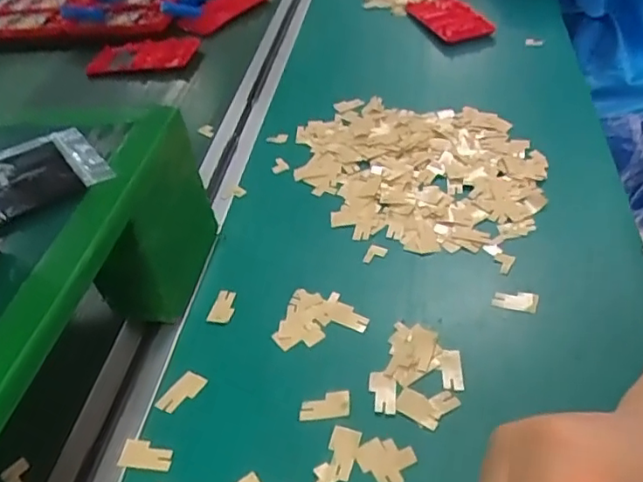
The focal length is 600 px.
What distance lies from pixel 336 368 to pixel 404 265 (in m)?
0.094

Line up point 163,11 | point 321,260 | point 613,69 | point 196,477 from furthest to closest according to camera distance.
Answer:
1. point 613,69
2. point 163,11
3. point 321,260
4. point 196,477

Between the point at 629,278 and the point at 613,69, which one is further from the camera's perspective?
the point at 613,69

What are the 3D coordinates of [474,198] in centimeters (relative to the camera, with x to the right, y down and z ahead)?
(11.7, -3.2, 44.6)

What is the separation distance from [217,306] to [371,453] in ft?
0.476

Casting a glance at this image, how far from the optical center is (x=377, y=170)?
48.0 cm

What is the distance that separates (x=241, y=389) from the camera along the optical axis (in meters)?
0.352

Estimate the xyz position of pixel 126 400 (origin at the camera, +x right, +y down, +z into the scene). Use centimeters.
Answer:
(-11.3, 9.3, 35.7)

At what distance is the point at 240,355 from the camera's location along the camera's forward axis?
37.1 cm

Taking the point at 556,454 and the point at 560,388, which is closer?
the point at 556,454

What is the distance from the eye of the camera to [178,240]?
0.392 m

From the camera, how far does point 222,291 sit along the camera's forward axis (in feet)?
1.339

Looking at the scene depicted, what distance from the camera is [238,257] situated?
0.429 metres

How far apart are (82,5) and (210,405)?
0.640 m

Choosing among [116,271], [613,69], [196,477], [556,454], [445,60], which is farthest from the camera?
[613,69]

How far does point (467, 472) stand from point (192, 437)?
0.149 meters

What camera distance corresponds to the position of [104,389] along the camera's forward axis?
36.5 centimetres

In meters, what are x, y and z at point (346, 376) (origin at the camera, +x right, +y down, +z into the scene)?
(0.015, 0.079, 0.348)

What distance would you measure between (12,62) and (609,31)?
30.71 inches

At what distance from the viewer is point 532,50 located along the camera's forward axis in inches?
24.92

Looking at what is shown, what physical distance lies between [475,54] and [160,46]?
34.9 centimetres

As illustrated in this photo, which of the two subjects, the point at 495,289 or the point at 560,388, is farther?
the point at 495,289

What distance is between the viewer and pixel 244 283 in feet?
1.352
